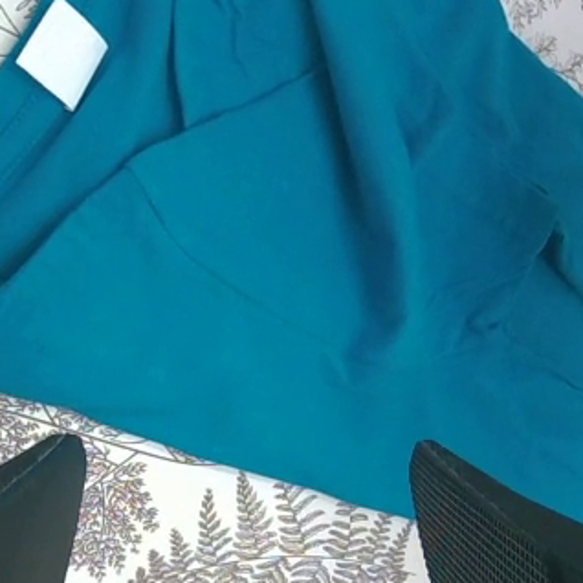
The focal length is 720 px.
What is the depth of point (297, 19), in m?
0.27
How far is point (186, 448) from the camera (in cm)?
28.2
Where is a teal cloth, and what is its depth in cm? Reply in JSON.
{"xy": [312, 241], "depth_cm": 29.4}
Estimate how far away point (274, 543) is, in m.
0.32
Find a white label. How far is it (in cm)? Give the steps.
Pixel: (65, 50)
Endpoints: (44, 86), (87, 20)
Size in the image = sqrt((87 - 44)^2 + (86 - 20)^2) = 79 px
True size ≈ 2.6 cm
Distance from the camera = focal length * true size / size in the image = 720 * 2.6 / 79 = 23.7 cm
